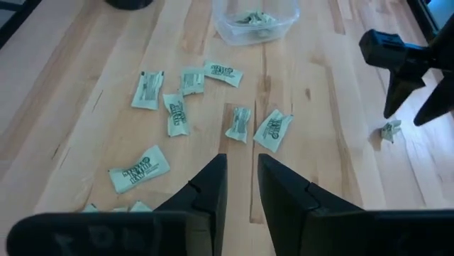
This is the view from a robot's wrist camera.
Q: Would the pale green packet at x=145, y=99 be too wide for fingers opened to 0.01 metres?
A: yes
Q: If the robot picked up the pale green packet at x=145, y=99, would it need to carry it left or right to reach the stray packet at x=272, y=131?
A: right
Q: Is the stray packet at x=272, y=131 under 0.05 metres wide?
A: yes
